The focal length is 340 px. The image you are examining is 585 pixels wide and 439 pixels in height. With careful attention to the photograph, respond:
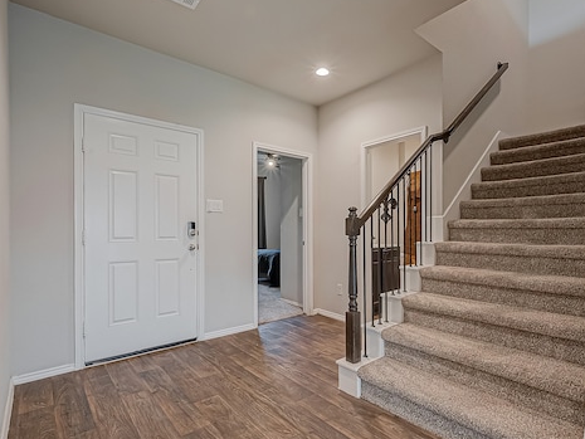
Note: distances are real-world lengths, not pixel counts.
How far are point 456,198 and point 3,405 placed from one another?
11.7 feet

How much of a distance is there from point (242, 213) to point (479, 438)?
2.84m

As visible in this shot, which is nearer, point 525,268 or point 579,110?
point 525,268

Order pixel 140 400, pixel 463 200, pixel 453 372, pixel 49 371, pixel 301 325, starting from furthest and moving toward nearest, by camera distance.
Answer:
pixel 301 325 → pixel 463 200 → pixel 49 371 → pixel 140 400 → pixel 453 372

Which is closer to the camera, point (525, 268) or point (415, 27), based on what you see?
point (525, 268)

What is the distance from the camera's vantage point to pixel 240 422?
193cm

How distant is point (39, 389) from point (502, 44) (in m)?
5.36

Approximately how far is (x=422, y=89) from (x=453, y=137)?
57 centimetres

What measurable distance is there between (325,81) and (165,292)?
8.84ft

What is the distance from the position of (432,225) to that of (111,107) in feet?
9.76

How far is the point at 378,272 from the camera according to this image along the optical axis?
2.44 metres

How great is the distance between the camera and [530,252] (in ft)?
6.93

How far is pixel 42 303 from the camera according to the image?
2656 mm

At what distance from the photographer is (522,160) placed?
324 cm

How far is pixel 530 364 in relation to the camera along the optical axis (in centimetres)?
161

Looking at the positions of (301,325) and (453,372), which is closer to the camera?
(453,372)

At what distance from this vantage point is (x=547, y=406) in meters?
1.48

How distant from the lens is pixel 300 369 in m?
2.60

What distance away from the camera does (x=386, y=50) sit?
10.0 ft

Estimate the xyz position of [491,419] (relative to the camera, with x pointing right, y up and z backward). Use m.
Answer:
(0.94, -0.95, -1.48)

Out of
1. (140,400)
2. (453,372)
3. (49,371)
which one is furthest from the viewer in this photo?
(49,371)

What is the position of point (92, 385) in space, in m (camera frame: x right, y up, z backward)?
(-1.41, -1.19, -2.49)

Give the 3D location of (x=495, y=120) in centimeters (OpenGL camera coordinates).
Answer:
(221, 108, -353)
